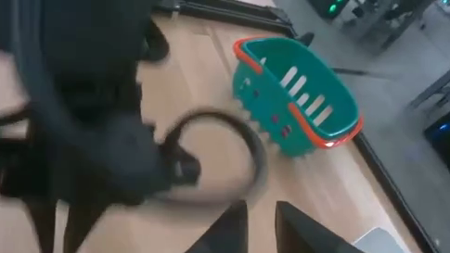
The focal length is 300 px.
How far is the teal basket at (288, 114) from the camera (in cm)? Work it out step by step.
Physical size ≈ 22.7 cm
Edges: (242, 40), (338, 144)
Size in the image = √((338 - 242)² + (144 - 40)²) = 142 px
Depth = focal length × physical size / size in the image = 300 × 22.7 / 142 = 48.0 cm
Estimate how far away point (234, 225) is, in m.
0.08
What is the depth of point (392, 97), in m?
2.97
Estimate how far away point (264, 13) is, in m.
0.77
